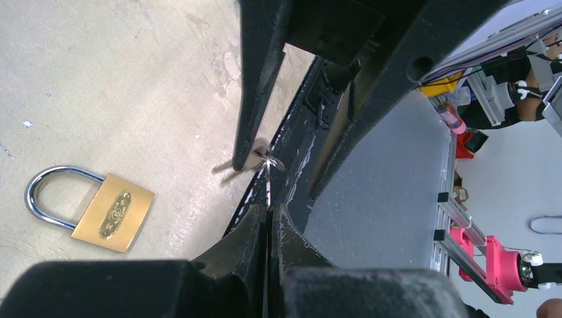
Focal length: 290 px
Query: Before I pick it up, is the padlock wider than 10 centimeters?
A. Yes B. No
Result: B. No
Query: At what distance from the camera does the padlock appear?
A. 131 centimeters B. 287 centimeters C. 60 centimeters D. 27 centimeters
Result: D. 27 centimeters
